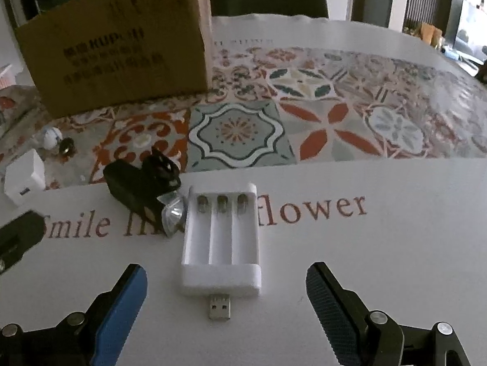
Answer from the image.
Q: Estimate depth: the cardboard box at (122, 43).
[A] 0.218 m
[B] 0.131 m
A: [A]
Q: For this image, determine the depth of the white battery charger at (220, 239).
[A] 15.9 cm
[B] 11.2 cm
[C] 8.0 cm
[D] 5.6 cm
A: [A]
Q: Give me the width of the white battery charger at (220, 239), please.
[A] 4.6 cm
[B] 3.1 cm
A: [A]
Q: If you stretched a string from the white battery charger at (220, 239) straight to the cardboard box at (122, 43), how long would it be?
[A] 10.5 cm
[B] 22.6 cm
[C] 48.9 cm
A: [B]
